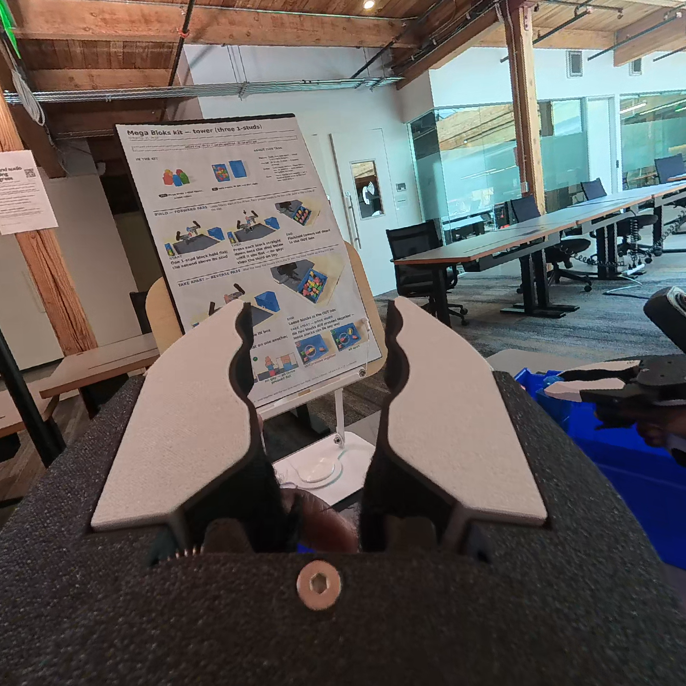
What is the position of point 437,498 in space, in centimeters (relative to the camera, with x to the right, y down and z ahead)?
(1.6, 2.7, 6.7)

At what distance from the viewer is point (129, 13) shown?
3.104m

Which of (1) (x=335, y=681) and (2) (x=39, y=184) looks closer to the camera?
(1) (x=335, y=681)

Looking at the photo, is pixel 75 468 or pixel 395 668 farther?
pixel 75 468

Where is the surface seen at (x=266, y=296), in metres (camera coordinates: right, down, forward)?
(-0.116, -0.070, 0.539)

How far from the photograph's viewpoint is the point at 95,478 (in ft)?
0.218

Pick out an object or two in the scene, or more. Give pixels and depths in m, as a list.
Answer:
- printed instruction sheet (242, 248): 0.533 m
- blue bin (668, 502): 0.366 m

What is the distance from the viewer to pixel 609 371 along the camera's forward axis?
0.459m

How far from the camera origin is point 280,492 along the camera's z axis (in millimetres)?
340

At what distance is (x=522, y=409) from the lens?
0.277ft

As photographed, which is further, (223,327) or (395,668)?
(223,327)

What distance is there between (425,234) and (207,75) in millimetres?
3236

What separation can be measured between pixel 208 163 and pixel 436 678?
61.6 cm

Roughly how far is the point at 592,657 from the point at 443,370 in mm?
56

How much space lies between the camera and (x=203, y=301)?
50.0 cm

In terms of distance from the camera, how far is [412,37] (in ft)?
15.643

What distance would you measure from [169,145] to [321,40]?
4.838 m

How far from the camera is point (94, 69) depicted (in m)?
3.949
